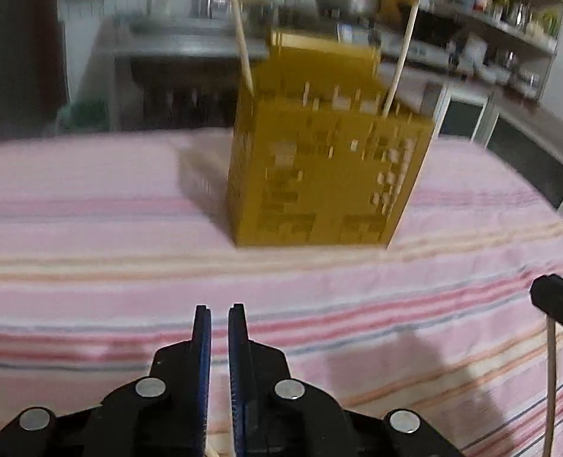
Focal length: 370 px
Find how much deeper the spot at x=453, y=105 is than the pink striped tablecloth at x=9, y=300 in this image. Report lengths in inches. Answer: 44
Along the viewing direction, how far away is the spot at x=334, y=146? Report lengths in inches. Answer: 11
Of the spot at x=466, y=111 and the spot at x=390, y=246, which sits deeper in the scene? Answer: spot at x=466, y=111
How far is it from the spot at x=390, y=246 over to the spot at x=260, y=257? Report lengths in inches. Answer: 5
